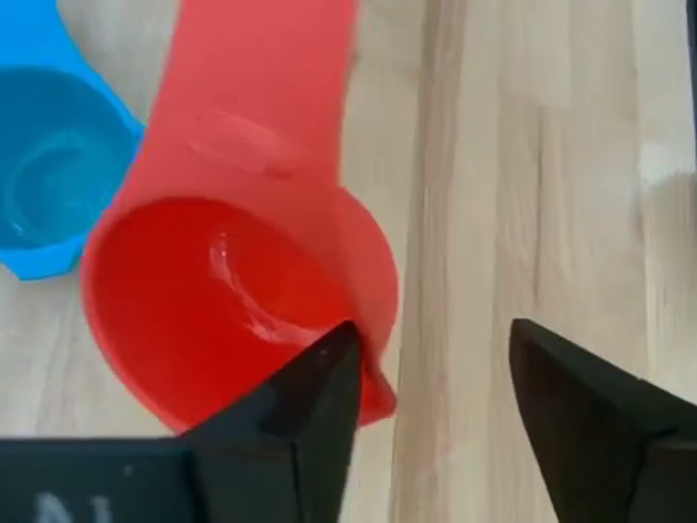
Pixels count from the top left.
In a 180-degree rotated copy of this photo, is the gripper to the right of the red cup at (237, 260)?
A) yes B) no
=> B)
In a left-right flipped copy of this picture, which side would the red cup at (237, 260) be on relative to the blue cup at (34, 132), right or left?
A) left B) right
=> A)
